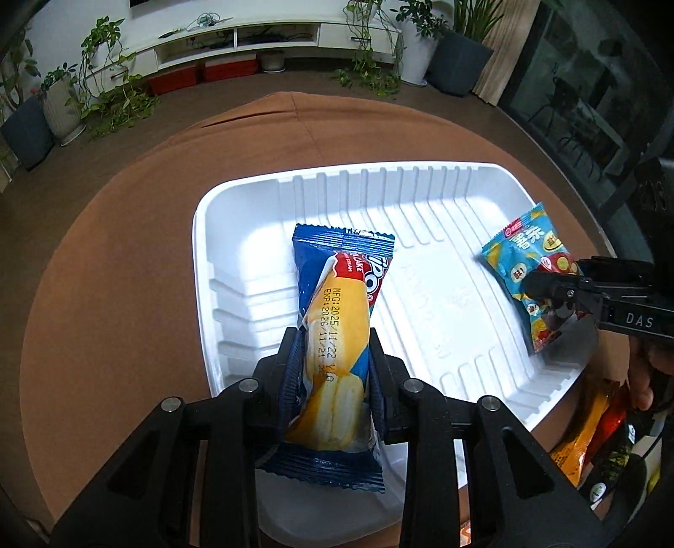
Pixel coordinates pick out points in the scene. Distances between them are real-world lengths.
measured distance the point at [323, 303] to the point at [182, 182] = 22 cm.
line length the point at [311, 393] to the point at [519, 127] = 282 cm.
far object the point at [323, 303] vs the point at [182, 182] = The point at [182, 182].
range to the point at [519, 127] = 172 cm.
distance camera to the point at [242, 84] = 131 cm.
the point at [311, 393] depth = 9 cm.
nearest pick (the point at [250, 145], the point at [241, 92]) = The point at [250, 145].
